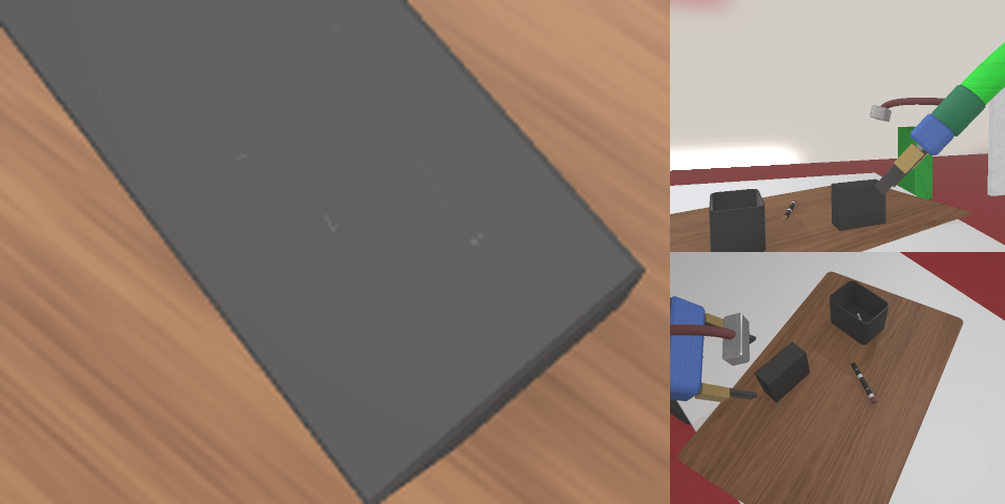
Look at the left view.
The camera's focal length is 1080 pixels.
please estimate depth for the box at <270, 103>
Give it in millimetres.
Its depth is about 125 millimetres.
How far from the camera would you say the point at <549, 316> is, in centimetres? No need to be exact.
Estimated at 12 centimetres.
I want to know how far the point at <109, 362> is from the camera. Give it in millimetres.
Estimated at 212 millimetres.
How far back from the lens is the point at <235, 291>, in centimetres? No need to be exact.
It's roughly 12 centimetres from the lens.
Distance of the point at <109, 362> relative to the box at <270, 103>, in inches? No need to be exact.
About 4 inches, straight-line.
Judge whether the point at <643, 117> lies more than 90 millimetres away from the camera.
yes
